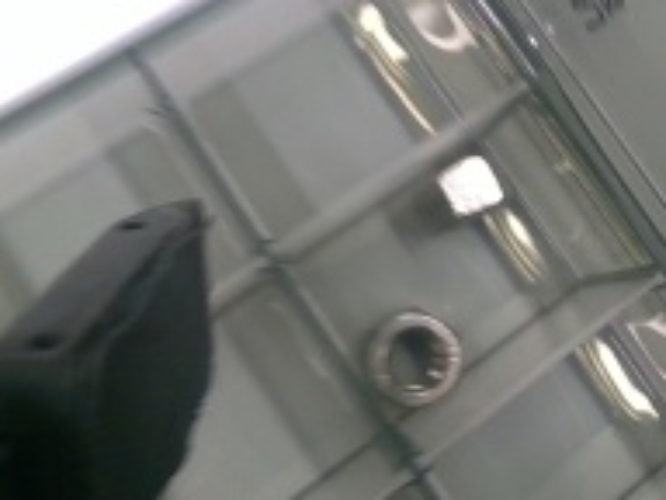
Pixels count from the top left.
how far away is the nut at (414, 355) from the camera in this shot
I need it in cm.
Roughly 18.5 centimetres.
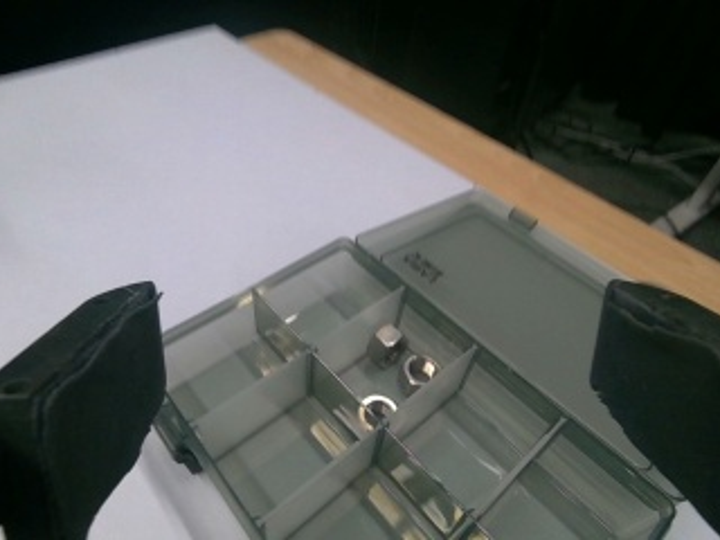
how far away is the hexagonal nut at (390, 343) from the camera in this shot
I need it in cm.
Roughly 26.4 centimetres.
